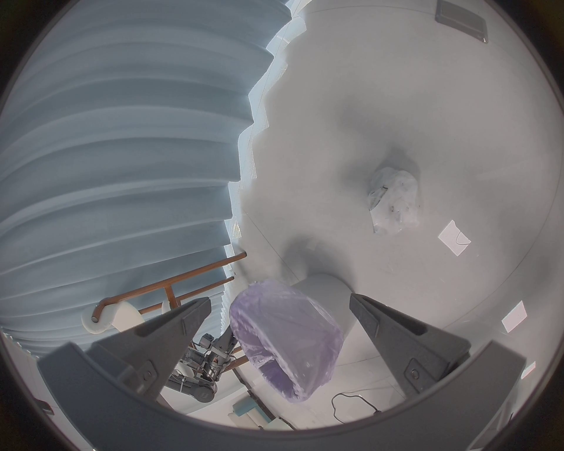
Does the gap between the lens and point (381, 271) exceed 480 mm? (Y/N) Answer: N
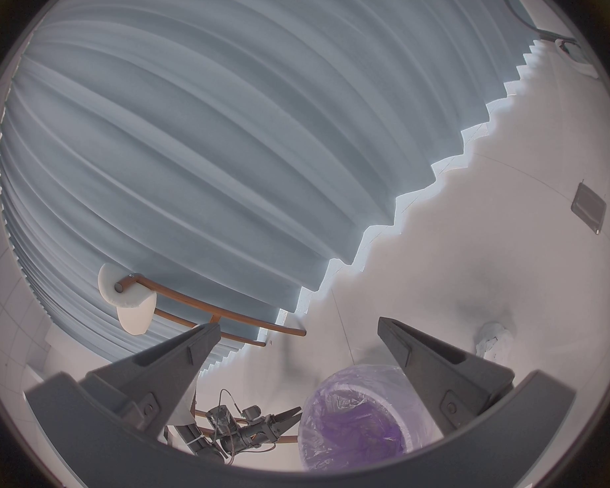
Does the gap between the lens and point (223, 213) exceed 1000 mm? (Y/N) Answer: N
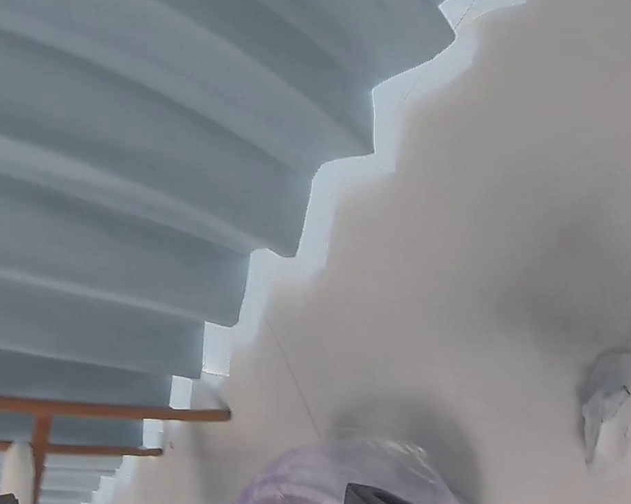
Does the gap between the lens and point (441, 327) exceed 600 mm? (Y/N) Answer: N
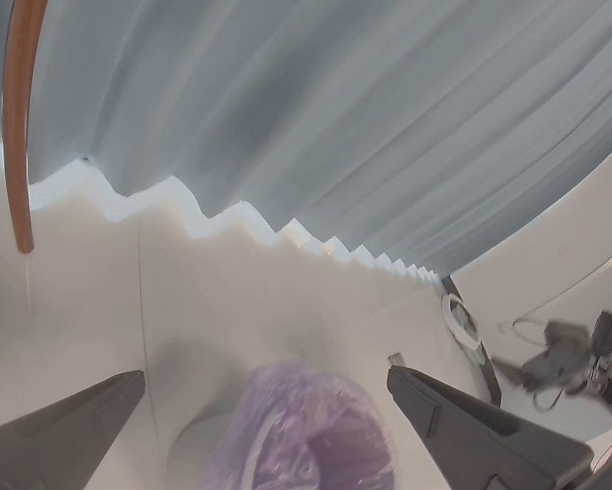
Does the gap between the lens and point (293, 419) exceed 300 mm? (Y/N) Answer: N
